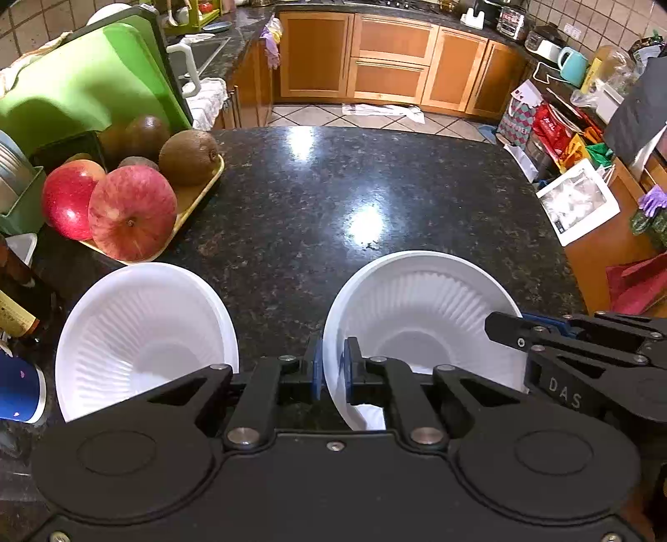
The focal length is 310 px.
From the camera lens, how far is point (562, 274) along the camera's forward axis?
0.269m

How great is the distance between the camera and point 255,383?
84 millimetres

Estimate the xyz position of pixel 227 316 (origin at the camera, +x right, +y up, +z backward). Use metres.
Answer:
(-0.061, -0.025, -0.164)

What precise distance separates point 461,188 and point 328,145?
0.159 metres

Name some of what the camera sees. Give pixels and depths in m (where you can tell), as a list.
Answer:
- dark granite counter [317,196]: 0.294 m
- yellow tray [196,196]: 0.274 m
- blue cup [19,388]

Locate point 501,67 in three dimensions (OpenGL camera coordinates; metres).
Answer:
(1.279, 1.588, -1.789)

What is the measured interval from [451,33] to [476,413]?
8.036ft

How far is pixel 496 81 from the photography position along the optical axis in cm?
191.6

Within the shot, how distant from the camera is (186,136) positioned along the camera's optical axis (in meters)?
0.260

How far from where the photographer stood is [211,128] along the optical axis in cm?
73.4

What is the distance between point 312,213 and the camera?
282 mm

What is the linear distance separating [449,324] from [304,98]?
2.435 m

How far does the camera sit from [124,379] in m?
0.178

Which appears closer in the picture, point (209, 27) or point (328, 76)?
point (209, 27)

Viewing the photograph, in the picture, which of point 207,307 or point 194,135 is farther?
point 194,135

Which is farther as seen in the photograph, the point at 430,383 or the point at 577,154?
the point at 577,154

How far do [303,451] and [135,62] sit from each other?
0.392m

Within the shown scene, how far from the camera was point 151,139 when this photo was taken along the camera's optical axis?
271 millimetres
